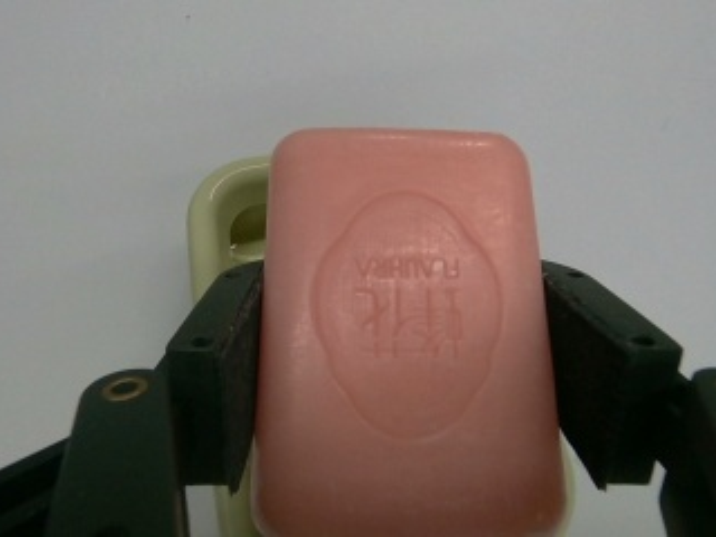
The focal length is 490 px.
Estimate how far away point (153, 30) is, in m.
0.21
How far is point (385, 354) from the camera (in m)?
0.08
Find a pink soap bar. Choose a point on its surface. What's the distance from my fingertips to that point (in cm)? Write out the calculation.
Where the fingertips would meet: pixel (388, 301), depth ≈ 11.4 cm
Pink soap bar: pixel (408, 424), depth ≈ 7.6 cm
Ahead = object depth − fingertip depth = 7.6 − 11.4 = -3.8 cm
Right of the fingertips ≈ 0.0 cm
Down from the fingertips ≈ 1.7 cm
Distance = √(ahead² + right² + down²) = √((-3.8)² + 0.0² + 1.7²) = 4.2 cm
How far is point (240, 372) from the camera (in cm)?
7.5
